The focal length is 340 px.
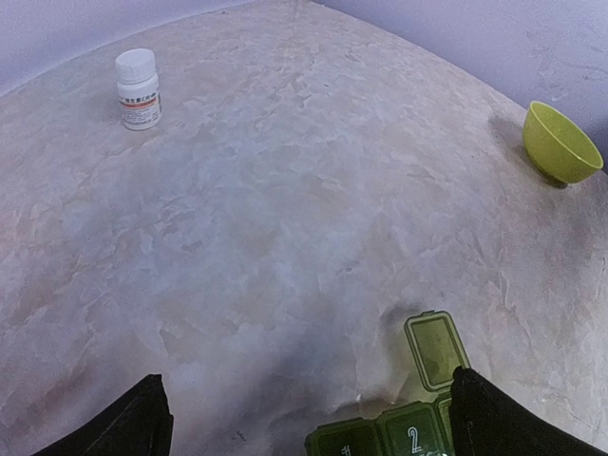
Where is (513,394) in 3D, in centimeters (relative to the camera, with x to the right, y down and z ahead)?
(12.5, 10.0, 15.8)

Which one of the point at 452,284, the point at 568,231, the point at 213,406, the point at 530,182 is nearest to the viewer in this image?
the point at 213,406

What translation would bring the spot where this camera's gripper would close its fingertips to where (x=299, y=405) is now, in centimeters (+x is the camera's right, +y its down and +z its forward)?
(-0.4, 3.2, 4.8)

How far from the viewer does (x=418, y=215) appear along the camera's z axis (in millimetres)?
231

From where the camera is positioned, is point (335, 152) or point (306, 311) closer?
point (306, 311)

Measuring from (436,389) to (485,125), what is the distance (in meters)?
0.323

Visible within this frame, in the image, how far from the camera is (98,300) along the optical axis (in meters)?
0.152

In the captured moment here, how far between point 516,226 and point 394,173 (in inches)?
4.61

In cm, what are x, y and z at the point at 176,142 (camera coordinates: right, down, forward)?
(-9.6, -6.5, 23.3)

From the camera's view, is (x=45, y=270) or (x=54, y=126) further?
(x=54, y=126)

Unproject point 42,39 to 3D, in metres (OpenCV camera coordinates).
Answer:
(-0.316, -0.228, 0.270)

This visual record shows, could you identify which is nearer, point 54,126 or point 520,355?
point 520,355

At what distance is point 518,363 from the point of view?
171mm

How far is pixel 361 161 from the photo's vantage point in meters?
0.254

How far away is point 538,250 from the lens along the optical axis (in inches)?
9.25

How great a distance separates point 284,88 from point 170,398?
274 mm

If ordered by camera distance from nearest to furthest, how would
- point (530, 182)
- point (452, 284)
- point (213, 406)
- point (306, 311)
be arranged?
point (213, 406) < point (306, 311) < point (452, 284) < point (530, 182)

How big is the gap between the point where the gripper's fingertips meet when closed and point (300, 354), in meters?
0.065

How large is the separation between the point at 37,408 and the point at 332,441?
0.142 meters

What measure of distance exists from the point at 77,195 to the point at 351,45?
0.382 meters

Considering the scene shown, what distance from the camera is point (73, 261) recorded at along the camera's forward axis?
0.162 m

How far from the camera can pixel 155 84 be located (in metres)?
0.217

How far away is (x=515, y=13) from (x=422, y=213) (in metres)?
0.462

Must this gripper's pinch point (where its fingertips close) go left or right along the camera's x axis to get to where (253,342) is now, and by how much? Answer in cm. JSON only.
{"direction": "left", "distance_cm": 2.7}

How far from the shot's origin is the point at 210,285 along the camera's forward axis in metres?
0.172

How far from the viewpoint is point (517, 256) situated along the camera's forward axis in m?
0.226

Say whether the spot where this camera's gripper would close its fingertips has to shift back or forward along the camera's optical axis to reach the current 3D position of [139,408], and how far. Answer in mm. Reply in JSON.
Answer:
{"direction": "back", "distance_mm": 17}
